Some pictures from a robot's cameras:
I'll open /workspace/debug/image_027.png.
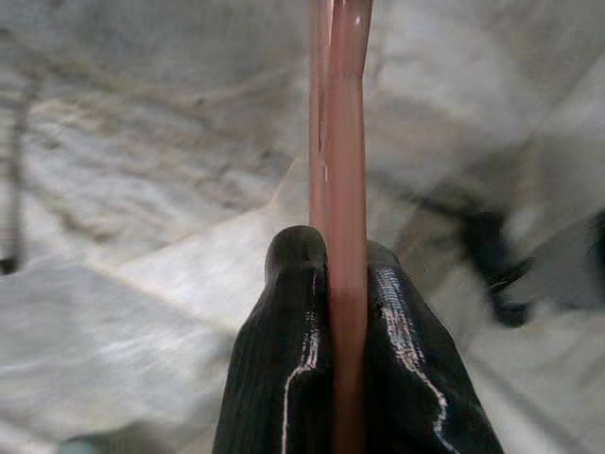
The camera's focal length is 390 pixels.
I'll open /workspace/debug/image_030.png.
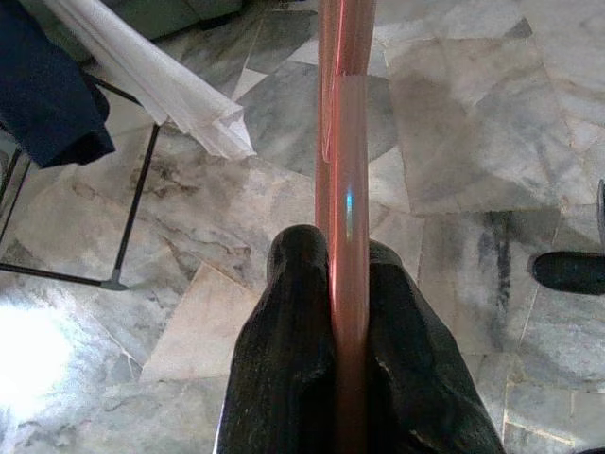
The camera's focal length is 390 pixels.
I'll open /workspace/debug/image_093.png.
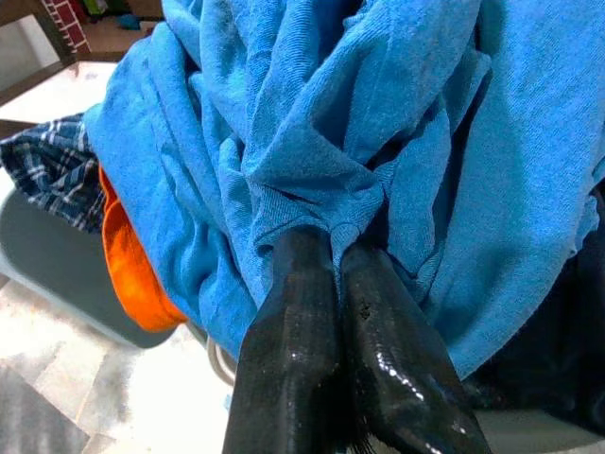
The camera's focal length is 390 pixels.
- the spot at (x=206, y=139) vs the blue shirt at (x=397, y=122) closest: the blue shirt at (x=397, y=122)
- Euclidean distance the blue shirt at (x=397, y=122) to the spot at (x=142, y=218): 121 mm
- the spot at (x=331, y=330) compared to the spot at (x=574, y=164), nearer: the spot at (x=331, y=330)
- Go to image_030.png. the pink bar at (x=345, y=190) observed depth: 66 mm
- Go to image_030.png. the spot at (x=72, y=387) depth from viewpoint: 1023 mm
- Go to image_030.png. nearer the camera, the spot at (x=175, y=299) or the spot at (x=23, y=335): the spot at (x=175, y=299)
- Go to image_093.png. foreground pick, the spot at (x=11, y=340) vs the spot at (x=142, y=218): the spot at (x=142, y=218)
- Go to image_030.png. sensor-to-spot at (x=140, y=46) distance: 577 mm
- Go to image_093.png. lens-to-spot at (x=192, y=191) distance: 149 mm
